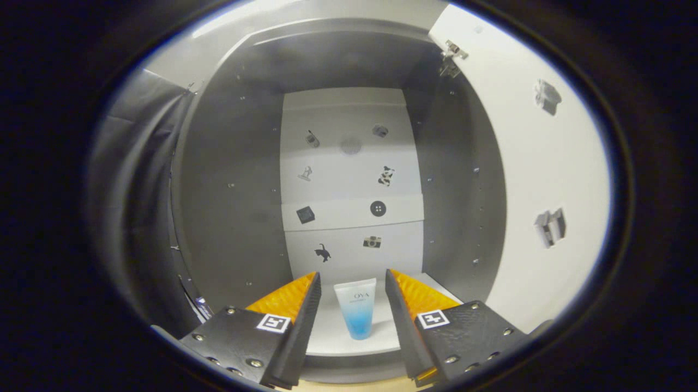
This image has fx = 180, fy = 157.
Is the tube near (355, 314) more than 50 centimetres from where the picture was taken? no
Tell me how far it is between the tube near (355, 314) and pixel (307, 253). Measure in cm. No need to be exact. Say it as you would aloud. twenty-five centimetres
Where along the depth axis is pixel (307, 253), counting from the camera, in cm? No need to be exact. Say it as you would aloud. forty-one centimetres
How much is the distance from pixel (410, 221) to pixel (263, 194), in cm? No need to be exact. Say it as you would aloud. thirty-five centimetres
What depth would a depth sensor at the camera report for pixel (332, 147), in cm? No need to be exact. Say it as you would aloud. forty-three centimetres
